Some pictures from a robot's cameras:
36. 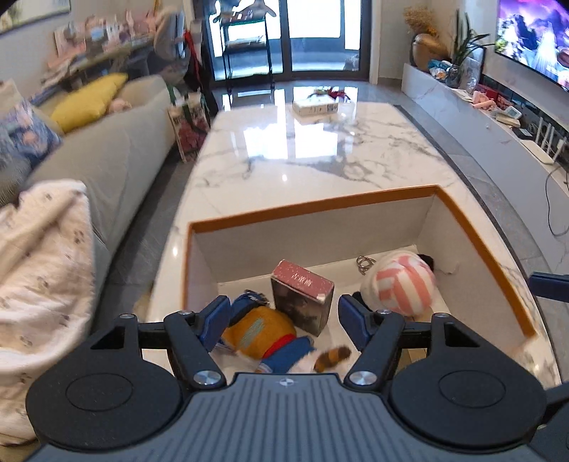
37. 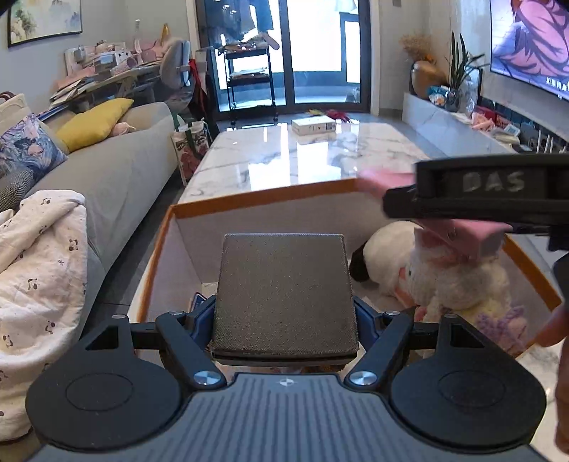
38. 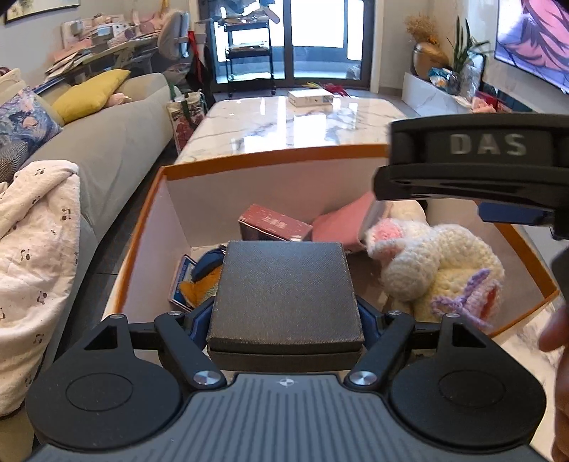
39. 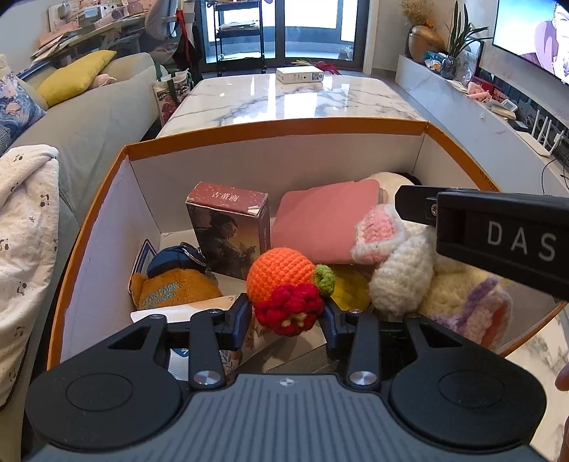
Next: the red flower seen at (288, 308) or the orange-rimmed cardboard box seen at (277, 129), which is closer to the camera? red flower
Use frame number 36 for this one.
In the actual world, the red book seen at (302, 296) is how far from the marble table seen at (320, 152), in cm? 39.2
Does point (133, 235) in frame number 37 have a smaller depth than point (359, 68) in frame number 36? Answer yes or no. yes
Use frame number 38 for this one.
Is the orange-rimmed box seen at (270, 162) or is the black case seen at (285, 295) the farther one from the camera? orange-rimmed box
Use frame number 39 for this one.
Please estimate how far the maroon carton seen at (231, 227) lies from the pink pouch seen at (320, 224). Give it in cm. 7.2
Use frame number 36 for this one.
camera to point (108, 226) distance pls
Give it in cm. 68.3
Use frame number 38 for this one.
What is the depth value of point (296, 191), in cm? 26.5
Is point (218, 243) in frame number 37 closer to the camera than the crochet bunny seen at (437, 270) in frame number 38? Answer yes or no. no
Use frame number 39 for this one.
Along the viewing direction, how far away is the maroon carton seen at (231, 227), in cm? 17.8
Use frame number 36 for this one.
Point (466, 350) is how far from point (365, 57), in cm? 282.2
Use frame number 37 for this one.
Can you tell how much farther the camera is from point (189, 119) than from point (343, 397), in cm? 141.1
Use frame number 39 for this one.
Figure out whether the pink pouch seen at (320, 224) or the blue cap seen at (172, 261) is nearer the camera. blue cap
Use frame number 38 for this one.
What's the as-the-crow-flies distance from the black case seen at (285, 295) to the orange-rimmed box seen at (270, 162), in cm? 15.6
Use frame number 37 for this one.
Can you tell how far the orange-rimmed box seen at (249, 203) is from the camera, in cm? 24.2
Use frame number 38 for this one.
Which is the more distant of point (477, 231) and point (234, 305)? point (477, 231)
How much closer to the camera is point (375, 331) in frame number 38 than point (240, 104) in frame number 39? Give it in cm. 41.0
